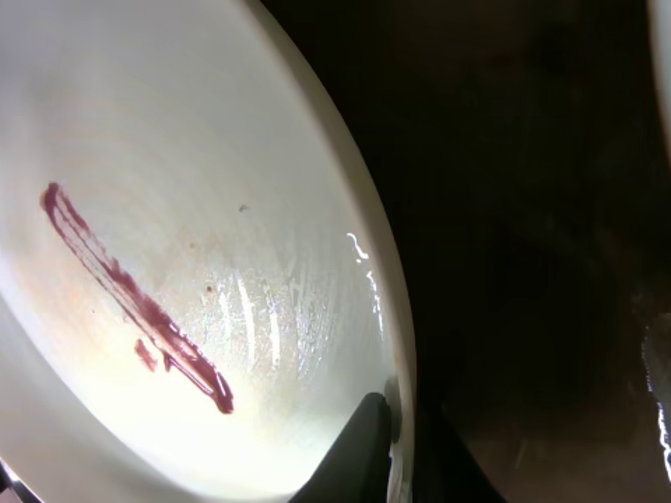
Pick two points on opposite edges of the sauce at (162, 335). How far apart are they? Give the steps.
Physical size ~ 8.3 cm
Edge pixels: (42, 196), (228, 412)
Apparent size = sqrt((228 - 42)**2 + (412 - 196)**2) = 285 px
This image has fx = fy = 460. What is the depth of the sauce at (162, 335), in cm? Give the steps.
Depth = focal length * physical size / apparent size = 460 * 8.3 / 285 = 13.4 cm
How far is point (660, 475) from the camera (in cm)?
8.1
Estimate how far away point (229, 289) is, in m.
0.110
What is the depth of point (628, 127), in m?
0.064
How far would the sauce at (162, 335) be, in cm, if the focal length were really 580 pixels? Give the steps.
Depth = focal length * physical size / apparent size = 580 * 8.3 / 285 = 16.9 cm
